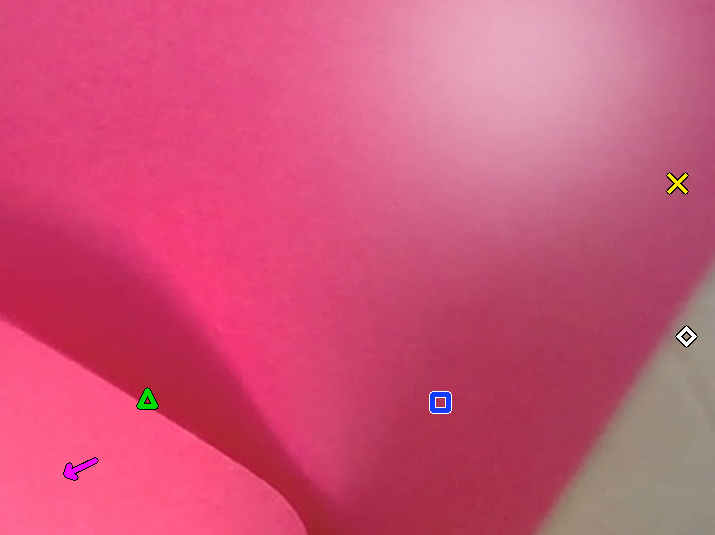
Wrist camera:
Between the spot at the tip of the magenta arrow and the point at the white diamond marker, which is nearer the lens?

The point at the white diamond marker is nearer the lens.

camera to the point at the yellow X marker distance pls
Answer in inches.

It's 2.7 inches away.

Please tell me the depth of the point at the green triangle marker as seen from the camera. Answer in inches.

4.2 inches.

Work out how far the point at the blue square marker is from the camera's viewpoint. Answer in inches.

Estimated at 3.3 inches.

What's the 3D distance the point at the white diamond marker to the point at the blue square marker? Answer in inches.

About 1.0 inches, straight-line.

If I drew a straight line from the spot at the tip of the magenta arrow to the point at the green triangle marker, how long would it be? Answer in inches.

Approximately 1.0 inches.

